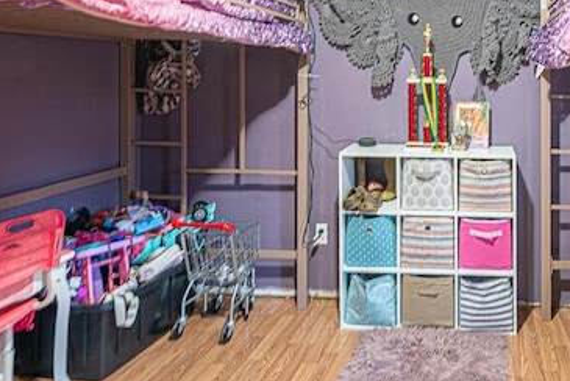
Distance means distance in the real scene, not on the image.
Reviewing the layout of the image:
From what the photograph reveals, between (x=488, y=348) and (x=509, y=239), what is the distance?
1.87ft

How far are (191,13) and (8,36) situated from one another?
3.46 feet

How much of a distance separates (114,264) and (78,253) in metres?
0.23

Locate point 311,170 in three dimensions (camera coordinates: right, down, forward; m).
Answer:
(0.17, -0.12, 3.73)

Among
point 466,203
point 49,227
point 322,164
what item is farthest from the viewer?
point 322,164

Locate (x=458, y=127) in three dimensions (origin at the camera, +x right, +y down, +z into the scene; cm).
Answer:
(100, -36, 334)

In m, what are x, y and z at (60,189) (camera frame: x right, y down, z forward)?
(-1.14, -0.01, 3.19)

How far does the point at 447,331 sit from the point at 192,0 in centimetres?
209

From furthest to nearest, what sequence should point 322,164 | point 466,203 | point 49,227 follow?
point 322,164, point 466,203, point 49,227

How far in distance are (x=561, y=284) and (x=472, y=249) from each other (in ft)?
2.60

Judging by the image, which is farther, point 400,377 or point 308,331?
point 308,331

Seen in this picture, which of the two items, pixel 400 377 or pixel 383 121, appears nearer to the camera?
pixel 400 377

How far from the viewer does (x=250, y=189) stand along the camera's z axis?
3.85 m

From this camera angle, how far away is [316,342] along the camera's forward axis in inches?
124

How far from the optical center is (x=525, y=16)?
3.29 metres

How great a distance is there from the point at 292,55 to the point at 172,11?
164 centimetres

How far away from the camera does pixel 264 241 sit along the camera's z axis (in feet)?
12.6

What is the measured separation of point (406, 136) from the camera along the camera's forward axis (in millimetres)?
3581

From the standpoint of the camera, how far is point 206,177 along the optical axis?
3909 mm

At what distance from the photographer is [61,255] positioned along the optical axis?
8.48 feet

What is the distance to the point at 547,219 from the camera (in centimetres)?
326

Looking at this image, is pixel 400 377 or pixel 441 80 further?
pixel 441 80

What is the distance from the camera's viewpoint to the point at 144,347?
3.13 meters
